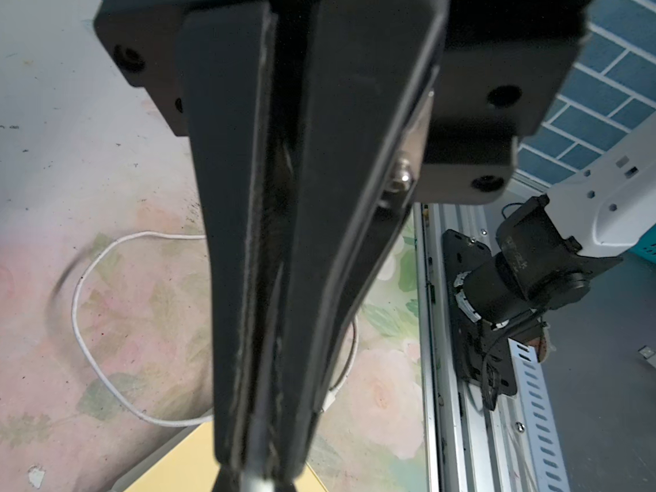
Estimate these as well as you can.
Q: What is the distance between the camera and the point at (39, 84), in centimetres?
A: The depth is 37 centimetres.
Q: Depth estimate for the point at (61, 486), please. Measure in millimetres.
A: About 223 millimetres from the camera.
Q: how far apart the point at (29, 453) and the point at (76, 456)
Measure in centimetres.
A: Estimated: 3 centimetres.
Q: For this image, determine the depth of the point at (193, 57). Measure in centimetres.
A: That's 7 centimetres.
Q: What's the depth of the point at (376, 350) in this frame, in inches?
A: Roughly 16 inches from the viewpoint.
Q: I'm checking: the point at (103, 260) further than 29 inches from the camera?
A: No.
